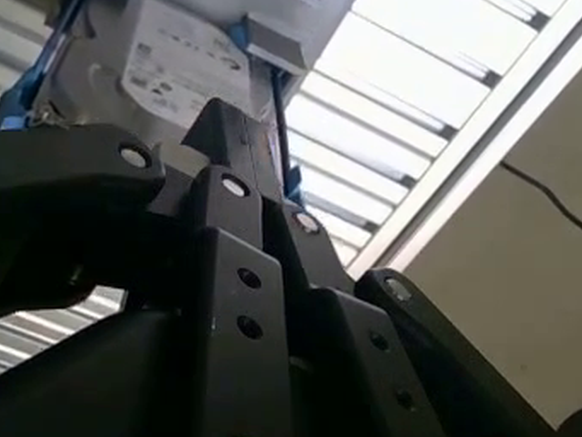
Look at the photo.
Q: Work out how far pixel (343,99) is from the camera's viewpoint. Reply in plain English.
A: The estimated depth of pixel (343,99) from the camera is 0.393 m.
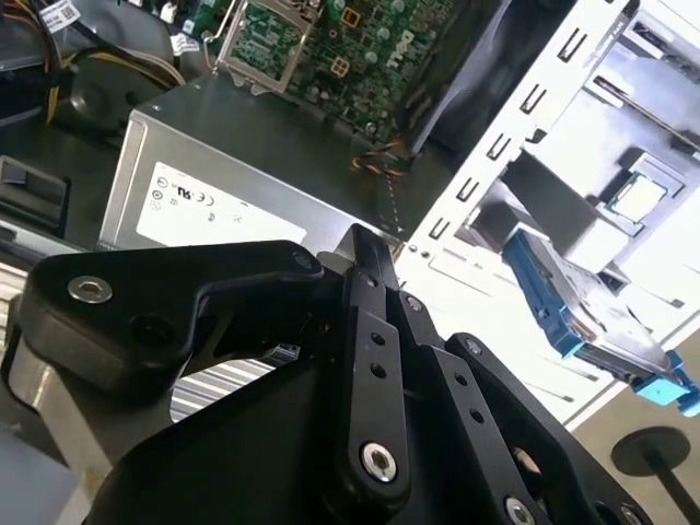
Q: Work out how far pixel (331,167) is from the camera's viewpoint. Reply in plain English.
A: The estimated depth of pixel (331,167) from the camera is 0.261 m.
